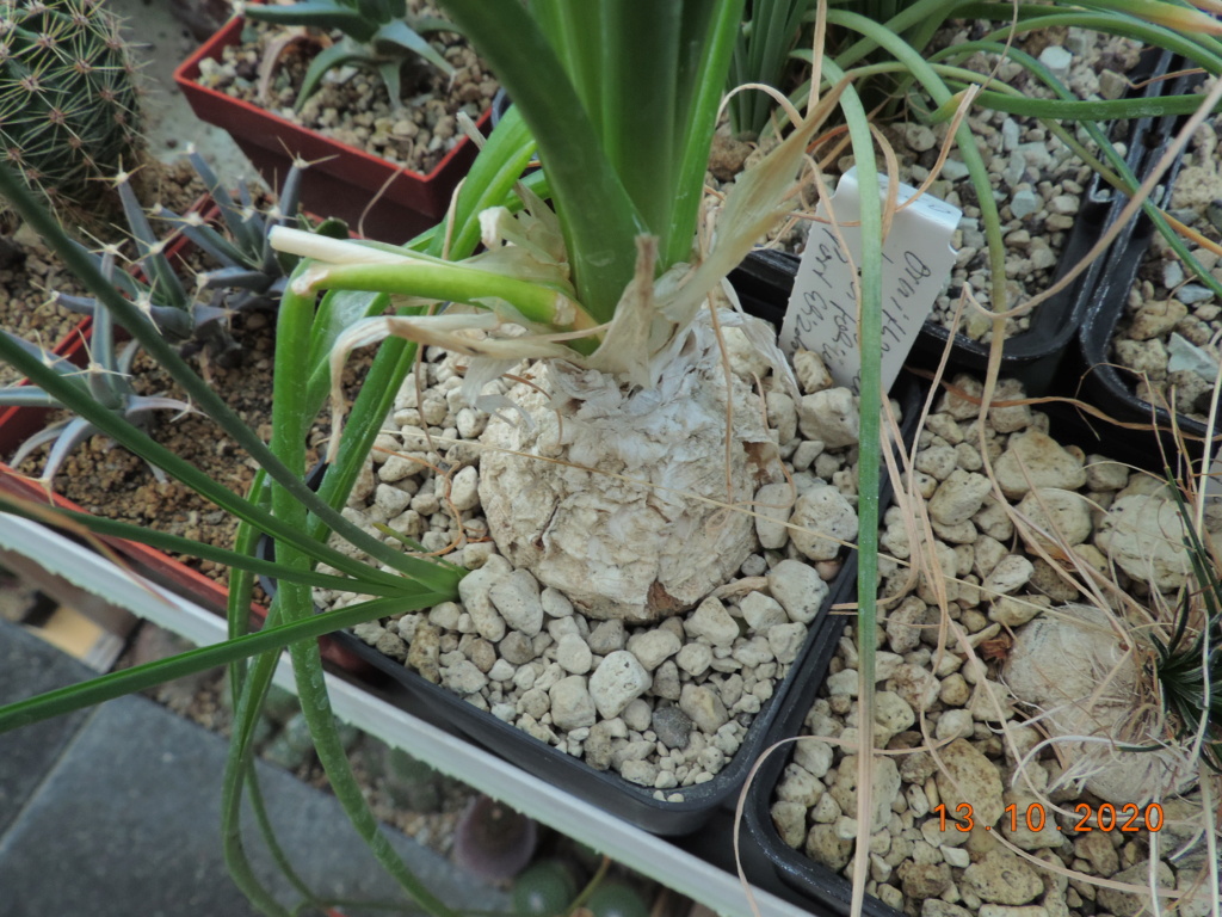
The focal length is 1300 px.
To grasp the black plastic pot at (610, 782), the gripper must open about 0.097 m.
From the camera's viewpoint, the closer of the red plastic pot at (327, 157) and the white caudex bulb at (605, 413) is the white caudex bulb.
